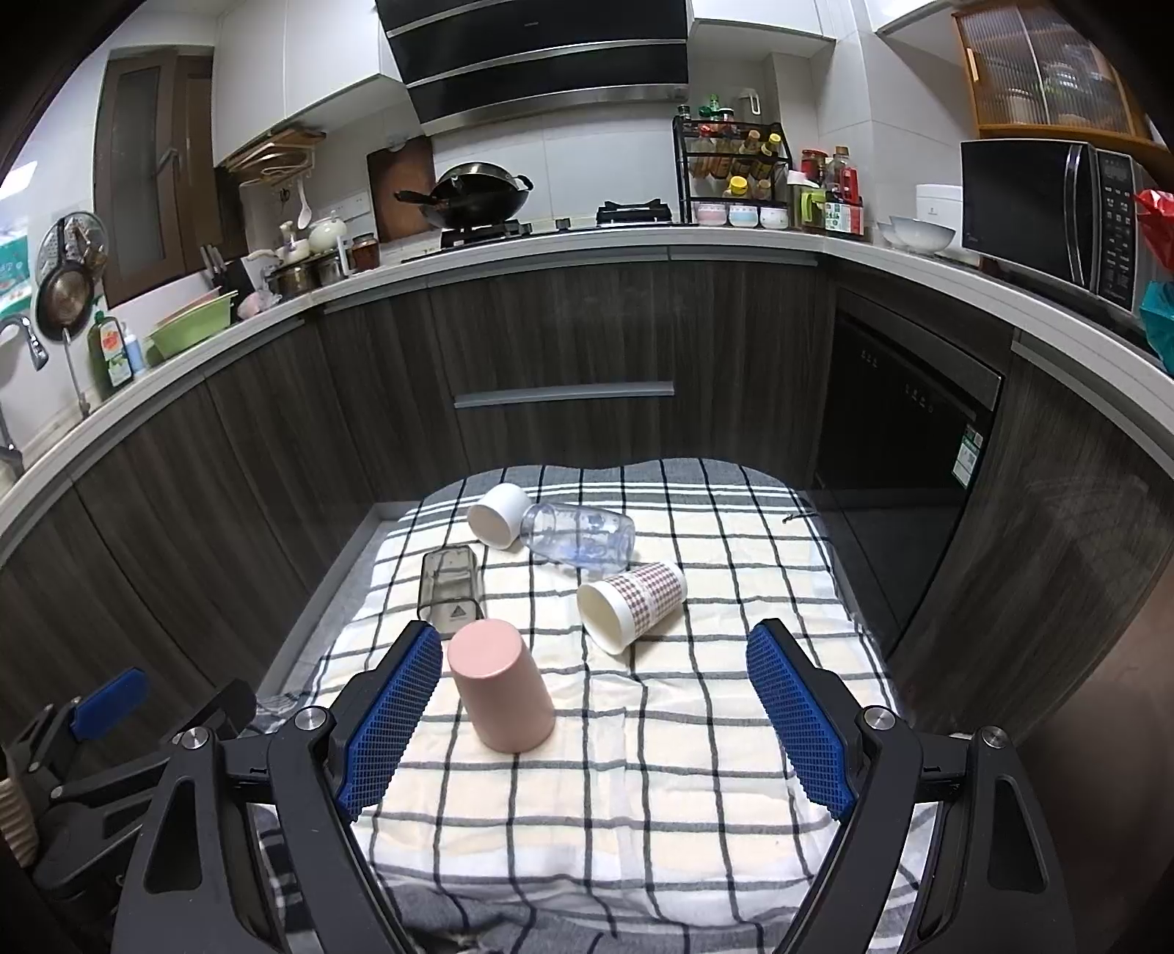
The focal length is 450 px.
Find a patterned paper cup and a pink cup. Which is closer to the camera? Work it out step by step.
Patterned paper cup: pixel (621, 607), depth ≈ 39.5 cm
Pink cup: pixel (499, 680), depth ≈ 29.8 cm
Comparison: 29.8 < 39.5
Closer: pink cup
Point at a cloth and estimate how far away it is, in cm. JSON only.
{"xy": [662, 823], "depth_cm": 28.1}
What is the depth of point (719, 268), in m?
0.921
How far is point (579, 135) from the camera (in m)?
1.164
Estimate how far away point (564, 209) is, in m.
1.334
